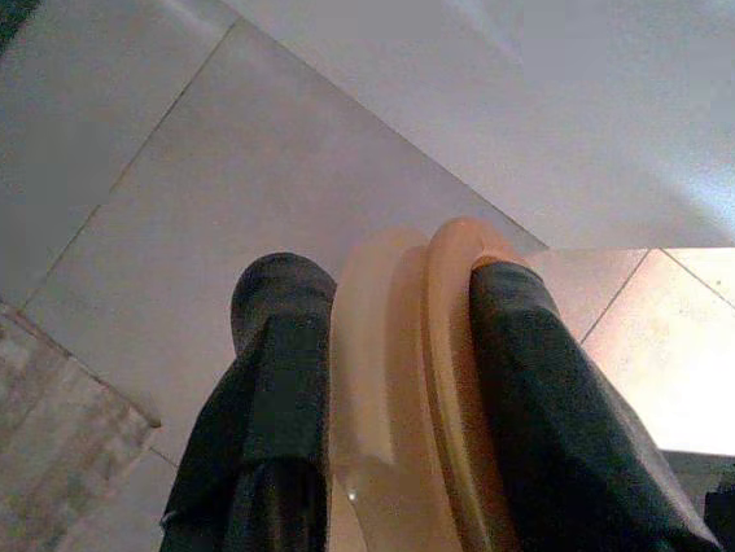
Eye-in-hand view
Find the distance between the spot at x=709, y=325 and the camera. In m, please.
It's 0.835 m away.
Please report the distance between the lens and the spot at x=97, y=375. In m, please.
That's 0.697 m.
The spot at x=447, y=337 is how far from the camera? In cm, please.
About 7.2 cm from the camera.
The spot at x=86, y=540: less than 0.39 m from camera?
No.
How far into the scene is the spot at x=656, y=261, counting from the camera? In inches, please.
32.2 in.
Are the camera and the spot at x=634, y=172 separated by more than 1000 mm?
No.
